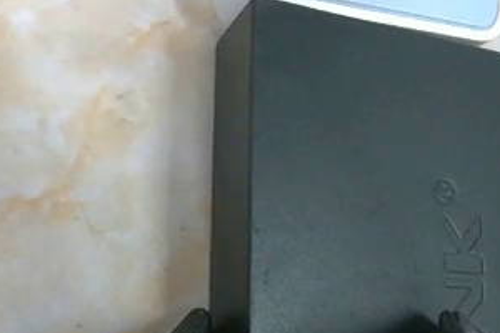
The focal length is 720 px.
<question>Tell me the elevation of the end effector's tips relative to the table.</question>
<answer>The drop is 0.018 m.</answer>
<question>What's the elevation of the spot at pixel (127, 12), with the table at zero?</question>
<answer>It's 0.000 m up.</answer>
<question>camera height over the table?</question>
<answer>The camera is at 0.152 m.</answer>
